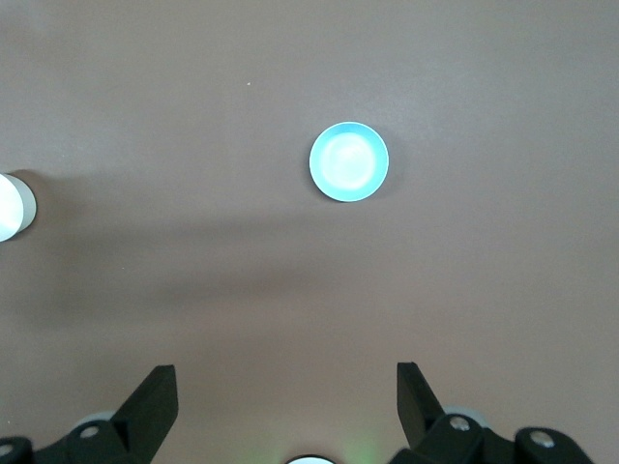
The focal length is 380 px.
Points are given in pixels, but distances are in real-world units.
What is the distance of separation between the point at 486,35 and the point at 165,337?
2.414 feet

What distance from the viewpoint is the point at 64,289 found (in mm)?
676

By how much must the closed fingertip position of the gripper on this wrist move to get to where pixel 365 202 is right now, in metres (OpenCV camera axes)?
(0.099, -0.111, 0.457)

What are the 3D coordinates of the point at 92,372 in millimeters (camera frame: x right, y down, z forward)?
(-418, 265, 707)

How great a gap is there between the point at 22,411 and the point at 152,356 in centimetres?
29.8

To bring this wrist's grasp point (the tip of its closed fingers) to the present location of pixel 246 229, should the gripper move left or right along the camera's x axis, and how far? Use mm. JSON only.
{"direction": "left", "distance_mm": 101}

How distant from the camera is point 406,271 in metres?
0.64

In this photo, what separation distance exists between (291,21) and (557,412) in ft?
2.69

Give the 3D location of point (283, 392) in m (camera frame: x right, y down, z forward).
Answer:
(-0.053, 0.298, 0.698)

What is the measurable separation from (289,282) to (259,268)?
58 mm

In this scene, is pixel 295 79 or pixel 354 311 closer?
pixel 295 79

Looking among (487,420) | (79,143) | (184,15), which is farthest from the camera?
(487,420)

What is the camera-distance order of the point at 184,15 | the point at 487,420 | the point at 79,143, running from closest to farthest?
the point at 184,15, the point at 79,143, the point at 487,420

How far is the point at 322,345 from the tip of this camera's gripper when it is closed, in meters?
0.53

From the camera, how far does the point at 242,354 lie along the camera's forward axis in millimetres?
686

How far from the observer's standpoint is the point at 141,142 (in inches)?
24.28

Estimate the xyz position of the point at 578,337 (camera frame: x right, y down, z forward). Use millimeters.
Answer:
(467, 183, 649)

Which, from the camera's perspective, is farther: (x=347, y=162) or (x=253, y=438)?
(x=253, y=438)

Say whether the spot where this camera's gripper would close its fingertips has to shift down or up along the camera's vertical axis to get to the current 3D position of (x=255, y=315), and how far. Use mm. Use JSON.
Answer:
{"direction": "down", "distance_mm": 87}

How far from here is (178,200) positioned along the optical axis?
634 mm

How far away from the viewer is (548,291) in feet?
2.08

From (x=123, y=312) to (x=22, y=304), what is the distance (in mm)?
190

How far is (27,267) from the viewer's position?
67.0 centimetres

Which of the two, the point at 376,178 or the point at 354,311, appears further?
the point at 354,311

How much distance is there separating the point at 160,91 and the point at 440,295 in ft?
1.89

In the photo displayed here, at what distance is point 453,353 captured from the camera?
2.184 feet

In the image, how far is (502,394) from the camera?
2.224 ft
